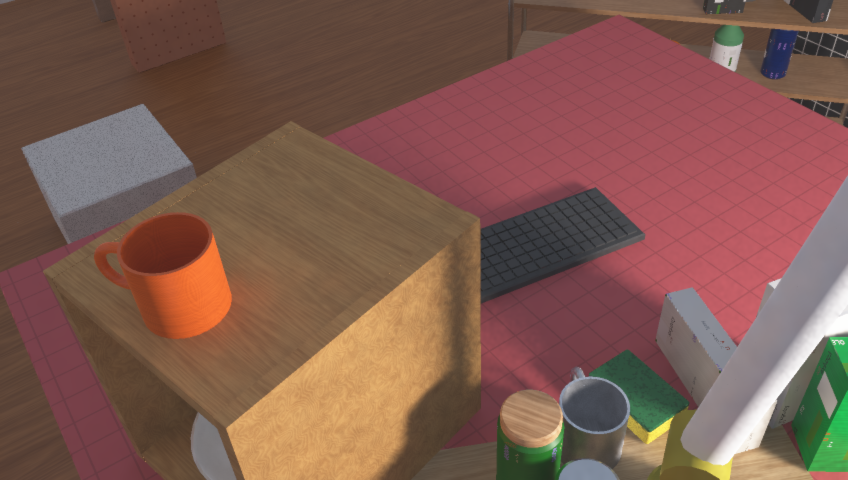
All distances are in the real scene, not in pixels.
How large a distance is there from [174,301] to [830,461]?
0.729 meters

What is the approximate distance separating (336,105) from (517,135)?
4.512 feet

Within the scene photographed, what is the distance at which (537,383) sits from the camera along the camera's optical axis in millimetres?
1030

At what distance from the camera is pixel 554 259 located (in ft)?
3.845

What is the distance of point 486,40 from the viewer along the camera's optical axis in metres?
2.978

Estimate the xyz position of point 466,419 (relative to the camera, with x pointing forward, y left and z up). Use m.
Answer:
(0.987, -0.052, -0.219)

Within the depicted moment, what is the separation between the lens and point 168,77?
9.498 ft

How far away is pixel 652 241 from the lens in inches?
47.81

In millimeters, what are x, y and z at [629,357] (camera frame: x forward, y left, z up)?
(1015, -258, -148)

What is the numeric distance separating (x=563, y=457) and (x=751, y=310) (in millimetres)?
367

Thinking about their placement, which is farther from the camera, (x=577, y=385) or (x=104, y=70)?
(x=104, y=70)

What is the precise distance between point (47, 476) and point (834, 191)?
1608 millimetres

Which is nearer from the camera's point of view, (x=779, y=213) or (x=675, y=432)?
(x=675, y=432)

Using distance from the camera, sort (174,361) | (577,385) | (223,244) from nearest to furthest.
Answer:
(174,361) < (223,244) < (577,385)

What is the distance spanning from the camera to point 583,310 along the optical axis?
1119mm

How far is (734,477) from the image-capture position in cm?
91.9

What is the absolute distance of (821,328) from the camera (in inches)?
24.84
